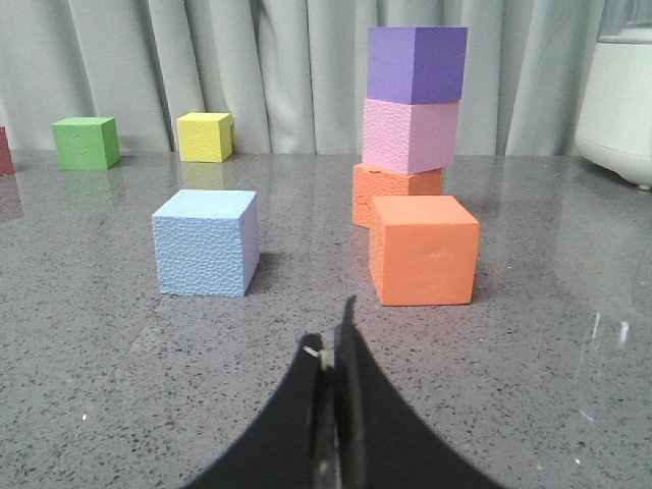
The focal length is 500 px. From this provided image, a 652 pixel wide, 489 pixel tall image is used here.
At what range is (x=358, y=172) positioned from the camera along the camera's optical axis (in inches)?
18.40

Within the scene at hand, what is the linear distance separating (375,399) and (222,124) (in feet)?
2.206

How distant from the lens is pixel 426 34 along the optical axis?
40.1cm

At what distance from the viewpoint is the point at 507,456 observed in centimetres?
22.3

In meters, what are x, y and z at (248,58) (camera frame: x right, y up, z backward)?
(-0.108, 0.251, -0.727)

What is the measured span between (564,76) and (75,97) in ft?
2.346

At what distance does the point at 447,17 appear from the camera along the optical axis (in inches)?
27.96

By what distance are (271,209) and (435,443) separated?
47.0cm

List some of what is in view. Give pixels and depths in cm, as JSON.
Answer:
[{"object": "white appliance", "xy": [616, 102], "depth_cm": 59.4}, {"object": "loose orange cube", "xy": [425, 250], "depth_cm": 32.9}]

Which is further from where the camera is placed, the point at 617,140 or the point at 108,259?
the point at 617,140

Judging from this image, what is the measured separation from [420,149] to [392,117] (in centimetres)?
3.6

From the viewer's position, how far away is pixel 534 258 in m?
0.420

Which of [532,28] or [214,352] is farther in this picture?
[532,28]

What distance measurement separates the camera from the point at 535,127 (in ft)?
2.467

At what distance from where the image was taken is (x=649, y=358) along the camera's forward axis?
29.2 cm

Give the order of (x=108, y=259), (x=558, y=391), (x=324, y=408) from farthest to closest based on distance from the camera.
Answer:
(x=108, y=259)
(x=558, y=391)
(x=324, y=408)

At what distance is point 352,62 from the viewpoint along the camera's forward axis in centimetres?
73.6

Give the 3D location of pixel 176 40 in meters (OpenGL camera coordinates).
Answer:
(-0.207, 0.272, -0.715)
